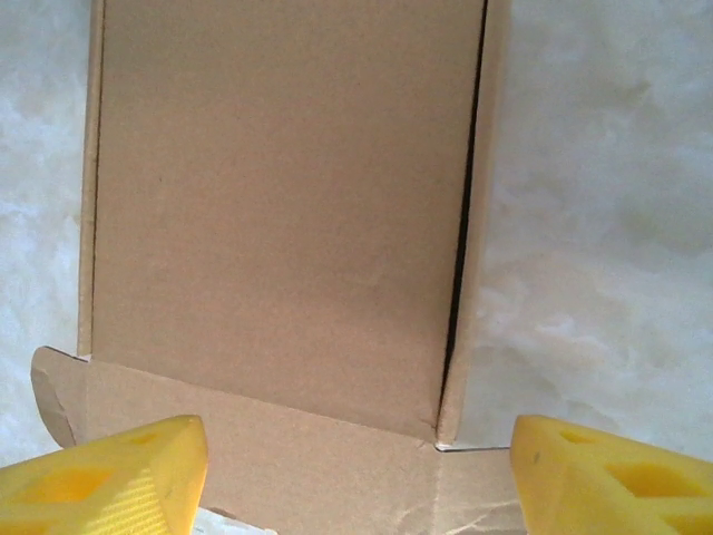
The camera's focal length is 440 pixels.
> Please estimate how far the box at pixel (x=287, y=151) lies ahead of the gripper tips along its pointing axis. Answer in centimetres.
7.7 centimeters
> What lateral offset separates the box from the gripper's fingertips? Answer in centimetres.
left 2.3 centimeters
